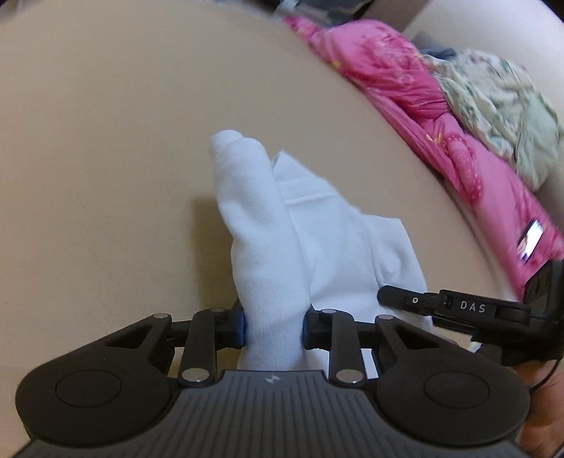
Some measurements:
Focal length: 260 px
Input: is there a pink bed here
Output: no
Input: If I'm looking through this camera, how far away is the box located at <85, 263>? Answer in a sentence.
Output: I don't see any box in this image.
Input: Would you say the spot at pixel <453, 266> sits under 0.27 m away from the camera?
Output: no
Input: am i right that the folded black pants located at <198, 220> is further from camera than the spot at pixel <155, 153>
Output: I don't see any folded black pants in this image.
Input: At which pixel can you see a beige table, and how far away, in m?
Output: <105, 158>, 0.191 m
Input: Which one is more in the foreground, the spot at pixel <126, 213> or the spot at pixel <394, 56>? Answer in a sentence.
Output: Looking at the spot at pixel <126, 213> and the spot at pixel <394, 56>, the camera sits closer to the spot at pixel <126, 213>.
